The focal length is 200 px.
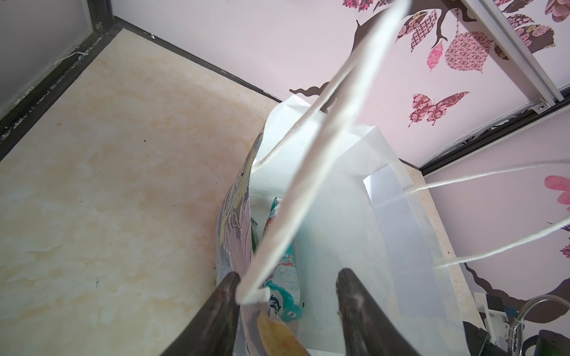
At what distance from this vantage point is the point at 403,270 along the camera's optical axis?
194mm

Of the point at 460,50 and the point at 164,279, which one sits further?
the point at 460,50

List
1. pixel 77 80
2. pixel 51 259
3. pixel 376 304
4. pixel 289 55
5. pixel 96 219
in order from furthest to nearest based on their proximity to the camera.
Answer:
pixel 289 55 > pixel 77 80 > pixel 96 219 > pixel 51 259 > pixel 376 304

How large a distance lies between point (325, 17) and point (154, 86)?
41.1 centimetres

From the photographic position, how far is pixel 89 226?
0.867 feet

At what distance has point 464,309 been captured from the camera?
0.59 m

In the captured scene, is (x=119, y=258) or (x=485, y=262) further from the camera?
(x=485, y=262)

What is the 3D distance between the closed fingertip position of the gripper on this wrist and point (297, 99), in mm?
135

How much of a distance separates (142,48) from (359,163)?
0.51 m

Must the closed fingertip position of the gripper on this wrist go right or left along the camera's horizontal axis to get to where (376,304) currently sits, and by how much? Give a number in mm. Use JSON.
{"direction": "right", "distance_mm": 32}

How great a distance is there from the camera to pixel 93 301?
236 millimetres

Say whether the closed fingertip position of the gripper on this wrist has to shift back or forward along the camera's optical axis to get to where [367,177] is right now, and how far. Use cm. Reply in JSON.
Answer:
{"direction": "forward", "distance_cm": 13.9}

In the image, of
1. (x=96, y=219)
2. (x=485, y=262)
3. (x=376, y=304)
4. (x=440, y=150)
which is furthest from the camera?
(x=440, y=150)

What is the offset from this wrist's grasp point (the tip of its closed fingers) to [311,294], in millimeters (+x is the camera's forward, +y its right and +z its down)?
(190, 35, 116)

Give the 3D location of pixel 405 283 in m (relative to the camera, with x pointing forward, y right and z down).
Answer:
(0.189, 0.111, 0.101)

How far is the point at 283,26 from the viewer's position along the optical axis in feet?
1.58

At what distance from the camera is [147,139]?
355mm

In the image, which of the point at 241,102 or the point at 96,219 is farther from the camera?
the point at 241,102

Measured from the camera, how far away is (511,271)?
25.04 inches

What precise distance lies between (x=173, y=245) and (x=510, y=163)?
103.7 centimetres

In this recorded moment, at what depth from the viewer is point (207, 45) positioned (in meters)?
0.51

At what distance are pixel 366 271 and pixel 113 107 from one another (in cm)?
46.6

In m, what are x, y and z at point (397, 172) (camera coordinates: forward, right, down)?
(0.208, 0.115, 0.003)

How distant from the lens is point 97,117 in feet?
1.08

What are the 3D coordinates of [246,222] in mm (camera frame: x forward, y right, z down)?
(119, -25, 30)

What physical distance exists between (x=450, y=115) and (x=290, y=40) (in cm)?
63.6

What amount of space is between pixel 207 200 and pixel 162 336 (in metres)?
0.18
